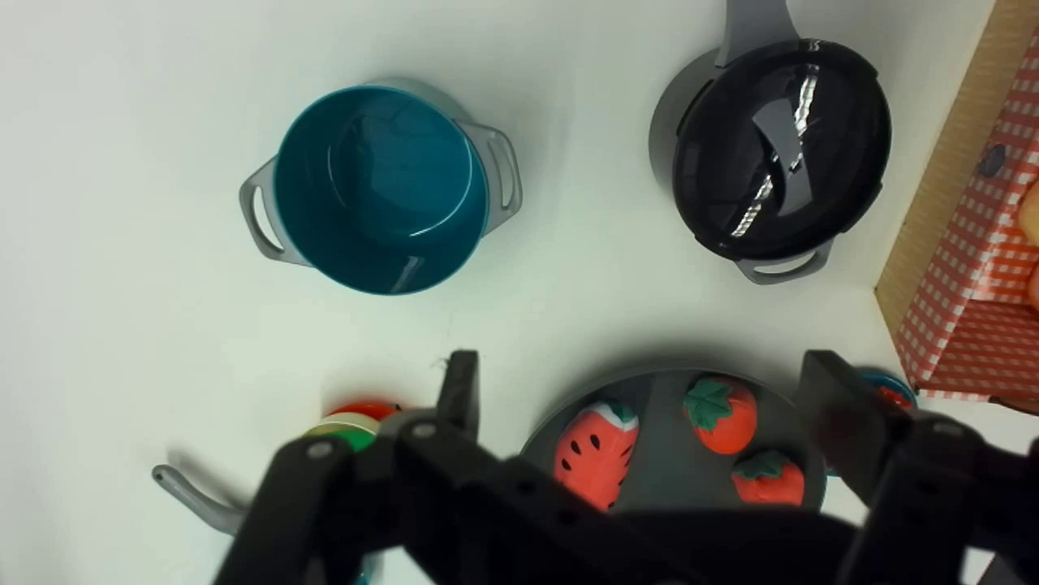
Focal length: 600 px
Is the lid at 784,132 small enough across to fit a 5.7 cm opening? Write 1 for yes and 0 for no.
0
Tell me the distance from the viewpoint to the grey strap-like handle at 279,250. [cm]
32.9 cm
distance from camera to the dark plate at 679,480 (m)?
0.487 m
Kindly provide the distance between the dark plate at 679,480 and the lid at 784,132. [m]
0.303 m
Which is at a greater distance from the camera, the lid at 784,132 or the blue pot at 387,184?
the blue pot
